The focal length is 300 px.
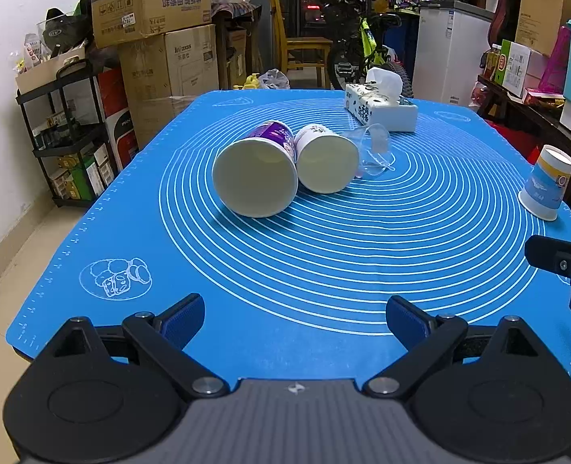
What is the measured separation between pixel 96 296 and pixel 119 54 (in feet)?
3.580

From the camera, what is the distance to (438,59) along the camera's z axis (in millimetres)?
1318

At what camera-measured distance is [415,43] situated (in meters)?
1.692

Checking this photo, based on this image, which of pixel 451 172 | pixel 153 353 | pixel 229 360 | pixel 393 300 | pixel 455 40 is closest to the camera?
pixel 153 353

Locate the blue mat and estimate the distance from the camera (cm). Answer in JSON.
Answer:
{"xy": [297, 253], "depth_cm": 26.0}

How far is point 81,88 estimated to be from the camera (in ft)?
2.877

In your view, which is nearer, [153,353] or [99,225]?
[153,353]

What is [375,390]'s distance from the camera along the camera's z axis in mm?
58

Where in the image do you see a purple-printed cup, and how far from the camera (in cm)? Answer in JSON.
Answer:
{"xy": [257, 169], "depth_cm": 26.7}

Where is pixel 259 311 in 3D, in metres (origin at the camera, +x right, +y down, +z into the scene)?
(-0.020, 0.059, 0.217)

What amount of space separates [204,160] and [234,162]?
15.1cm

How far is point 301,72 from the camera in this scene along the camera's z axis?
2.528 meters

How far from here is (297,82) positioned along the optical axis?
232.7 cm

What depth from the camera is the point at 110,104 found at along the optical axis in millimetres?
973

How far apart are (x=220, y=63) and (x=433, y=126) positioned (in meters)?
1.138

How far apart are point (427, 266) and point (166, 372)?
0.236 metres

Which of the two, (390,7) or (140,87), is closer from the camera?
(140,87)

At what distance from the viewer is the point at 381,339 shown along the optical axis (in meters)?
0.194

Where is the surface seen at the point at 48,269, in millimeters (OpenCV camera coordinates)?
(-252, 41, 242)

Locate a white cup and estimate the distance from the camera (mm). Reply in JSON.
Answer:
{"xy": [328, 159], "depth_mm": 304}
